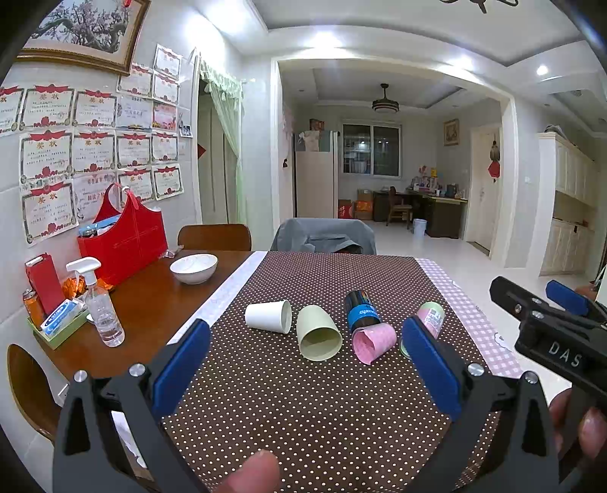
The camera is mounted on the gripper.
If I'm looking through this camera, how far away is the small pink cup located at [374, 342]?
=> 38.0 cm
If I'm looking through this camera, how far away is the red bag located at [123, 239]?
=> 69.6 cm
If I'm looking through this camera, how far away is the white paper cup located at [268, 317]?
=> 46.4 cm
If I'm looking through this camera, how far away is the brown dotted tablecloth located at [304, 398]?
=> 32.3 cm
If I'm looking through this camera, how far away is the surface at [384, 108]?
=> 320.5 cm
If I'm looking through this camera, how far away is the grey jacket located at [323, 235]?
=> 116.9 cm
